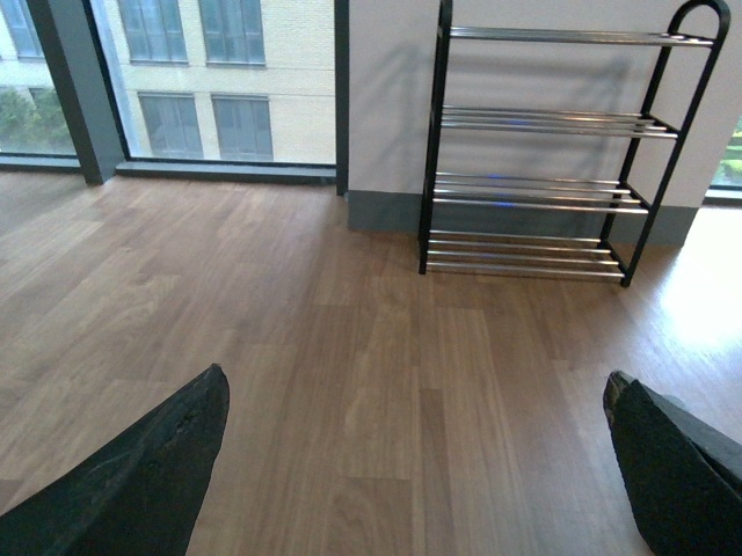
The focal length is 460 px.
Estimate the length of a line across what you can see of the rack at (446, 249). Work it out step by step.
True size ≈ 50.3 cm
Opposite edges: (429, 128), (683, 144)
Size in pixels = sqrt((683 - 429)^2 + (144 - 128)^2) = 255 px
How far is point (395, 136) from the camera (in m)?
1.13
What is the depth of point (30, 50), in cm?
160.6
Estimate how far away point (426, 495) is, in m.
0.62
